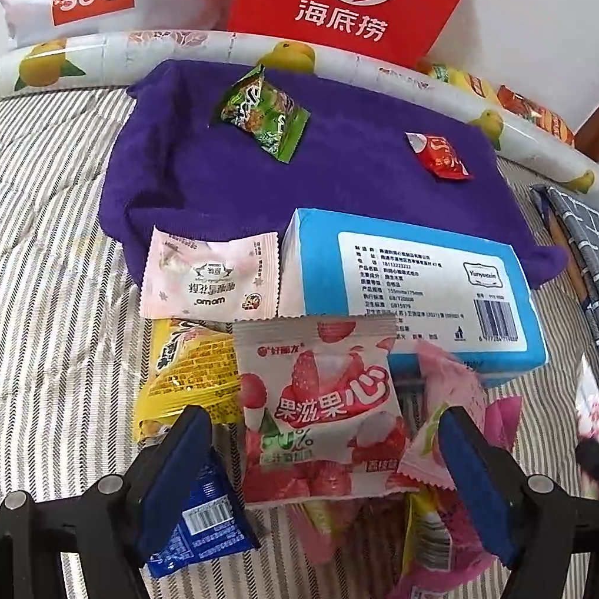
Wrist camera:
The strawberry-and-lychee packet seen at (319, 396) has a width of 5.6cm.
Comparing the yellow packet seen at (189, 372) and the rolled fruit-print mat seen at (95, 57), the more distant object is the rolled fruit-print mat.
Looking through the camera, the green packet seen at (263, 113) is about 24.3cm away.
The estimated depth of the blue packet seen at (198, 525) from the camera is 13.5cm.
As for the red packet seen at (440, 157) and the strawberry-and-lychee packet seen at (319, 396), the farther away is the red packet.
Seen from the camera, of the purple towel and the blue tissue box the further one is the purple towel.
